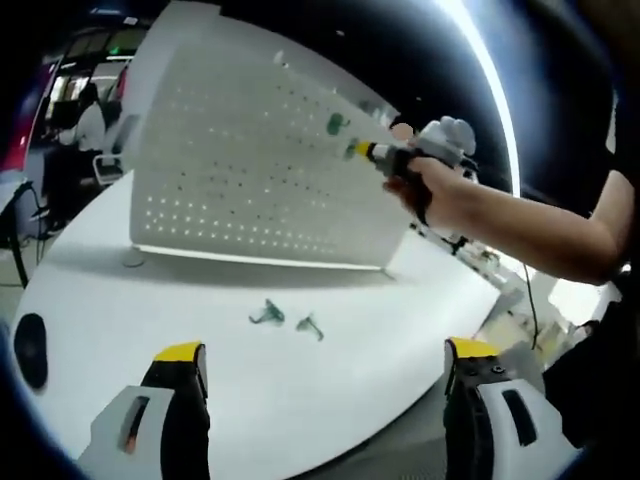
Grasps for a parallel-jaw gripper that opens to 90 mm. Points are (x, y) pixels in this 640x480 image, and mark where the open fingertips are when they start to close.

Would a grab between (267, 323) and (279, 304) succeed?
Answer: Yes

